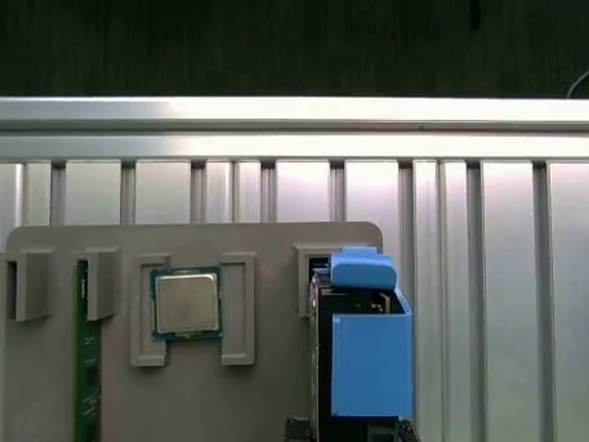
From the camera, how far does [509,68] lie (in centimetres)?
113.4

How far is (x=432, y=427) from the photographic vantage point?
0.929ft

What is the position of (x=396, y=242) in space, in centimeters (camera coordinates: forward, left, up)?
(28.9, -5.8, -1.2)

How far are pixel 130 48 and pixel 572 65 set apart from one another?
100.4cm

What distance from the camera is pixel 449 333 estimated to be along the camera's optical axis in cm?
28.7

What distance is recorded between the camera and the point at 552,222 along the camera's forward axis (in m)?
0.29

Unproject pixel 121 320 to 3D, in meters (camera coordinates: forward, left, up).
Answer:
(0.279, 0.093, -0.053)

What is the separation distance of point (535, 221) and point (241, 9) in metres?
1.01

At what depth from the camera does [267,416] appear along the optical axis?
277 mm

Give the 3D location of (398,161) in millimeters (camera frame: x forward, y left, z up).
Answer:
(295, -61, 35)

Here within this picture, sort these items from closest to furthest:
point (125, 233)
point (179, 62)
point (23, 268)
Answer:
point (23, 268) → point (125, 233) → point (179, 62)

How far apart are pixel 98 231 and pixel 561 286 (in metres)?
0.26

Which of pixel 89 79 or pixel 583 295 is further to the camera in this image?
pixel 89 79

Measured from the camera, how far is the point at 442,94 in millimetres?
1132

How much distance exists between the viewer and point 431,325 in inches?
11.29

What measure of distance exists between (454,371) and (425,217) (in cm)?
9.0

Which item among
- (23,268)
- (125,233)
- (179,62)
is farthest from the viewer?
(179,62)

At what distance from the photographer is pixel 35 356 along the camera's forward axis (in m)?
0.28

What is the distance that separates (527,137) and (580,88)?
1018 millimetres

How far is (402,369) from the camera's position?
0.413 feet

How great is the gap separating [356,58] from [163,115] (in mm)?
921
